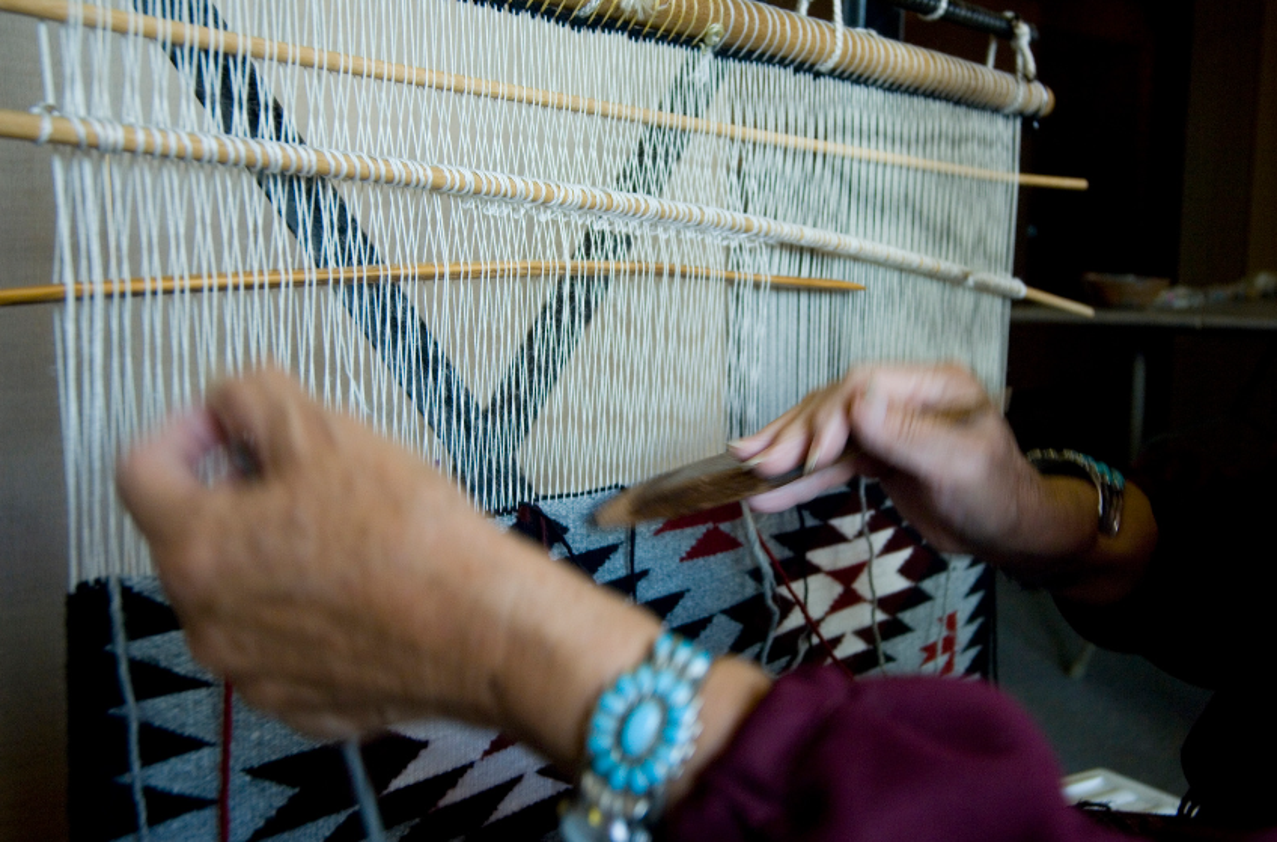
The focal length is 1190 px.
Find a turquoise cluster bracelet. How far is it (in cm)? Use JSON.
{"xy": [1094, 475], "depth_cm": 60.9}
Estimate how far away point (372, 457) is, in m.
0.360
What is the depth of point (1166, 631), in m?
0.591
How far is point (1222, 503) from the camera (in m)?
0.579
